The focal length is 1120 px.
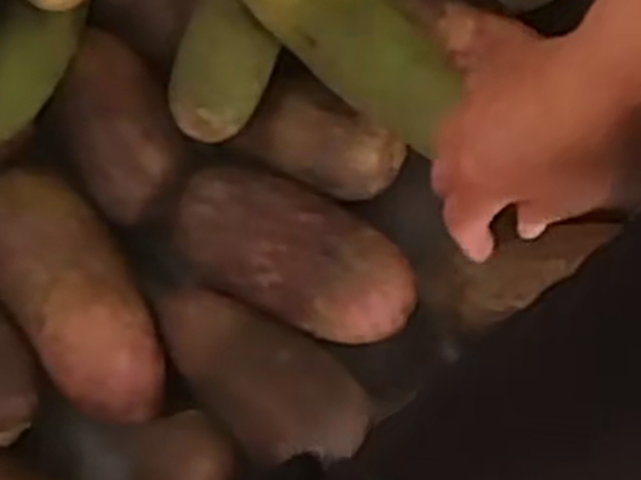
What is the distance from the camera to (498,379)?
293mm

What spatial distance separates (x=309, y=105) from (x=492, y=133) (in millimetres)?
221

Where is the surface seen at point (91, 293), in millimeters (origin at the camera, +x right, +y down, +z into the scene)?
(-132, 32, 659)

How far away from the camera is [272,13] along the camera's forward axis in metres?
0.633

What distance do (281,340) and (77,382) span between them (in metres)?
0.119

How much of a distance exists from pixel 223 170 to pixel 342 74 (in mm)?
97

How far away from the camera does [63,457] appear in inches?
26.47

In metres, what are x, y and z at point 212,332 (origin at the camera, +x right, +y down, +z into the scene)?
(-0.063, 0.055, 0.666)

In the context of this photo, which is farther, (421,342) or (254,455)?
(421,342)

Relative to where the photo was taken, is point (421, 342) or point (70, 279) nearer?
point (70, 279)

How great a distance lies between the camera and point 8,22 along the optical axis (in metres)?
0.644

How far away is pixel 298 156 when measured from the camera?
26.35 inches

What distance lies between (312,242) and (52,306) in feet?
0.502

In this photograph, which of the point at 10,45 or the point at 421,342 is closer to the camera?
the point at 10,45

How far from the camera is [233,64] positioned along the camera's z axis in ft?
2.179

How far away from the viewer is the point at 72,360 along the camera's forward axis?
65.1 cm

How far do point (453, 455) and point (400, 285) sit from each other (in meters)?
0.371

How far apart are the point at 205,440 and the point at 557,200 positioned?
0.846ft

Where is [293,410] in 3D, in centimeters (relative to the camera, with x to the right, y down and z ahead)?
(-1.4, 9.5, 61.8)

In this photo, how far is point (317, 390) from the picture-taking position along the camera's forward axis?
624mm

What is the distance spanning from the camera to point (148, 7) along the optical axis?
738 millimetres
